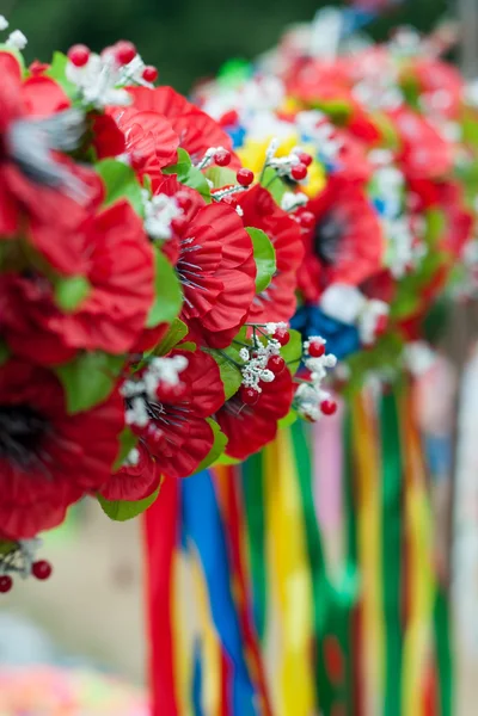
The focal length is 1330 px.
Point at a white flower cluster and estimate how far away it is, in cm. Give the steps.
Pixel: (106, 79)
Edges: (69, 80), (149, 82)
Apparent size = √((149 - 69)² + (82 - 80)²) = 80 px
True size ≈ 3.6 cm
Depth = focal length × true size / apparent size = 1330 × 3.6 / 80 = 59.9 cm
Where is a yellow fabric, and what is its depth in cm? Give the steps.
Pixel: (368, 549)
Edges: (363, 392), (375, 711)
Apparent size = √((375 - 363)² + (711 - 392)²) = 319 px
True size ≈ 28.8 cm
Depth = focal length × true size / apparent size = 1330 × 28.8 / 319 = 120.1 cm
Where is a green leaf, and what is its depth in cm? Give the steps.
Pixel: (164, 292)
Edges: (159, 250), (164, 322)
Apparent size = √((164 - 159)² + (322 - 250)²) = 72 px
True size ≈ 3.2 cm
Depth = focal length × true size / apparent size = 1330 × 3.2 / 72 = 59.1 cm
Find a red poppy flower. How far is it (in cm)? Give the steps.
Pixel: (216, 275)
Edges: (216, 347), (218, 203)
Apparent size = √((218 - 216)² + (347 - 203)²) = 144 px
True size ≈ 6.9 cm
Depth = focal length × true size / apparent size = 1330 × 6.9 / 144 = 63.7 cm
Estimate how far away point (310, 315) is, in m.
0.814
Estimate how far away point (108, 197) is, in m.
0.579
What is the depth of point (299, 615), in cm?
104.3
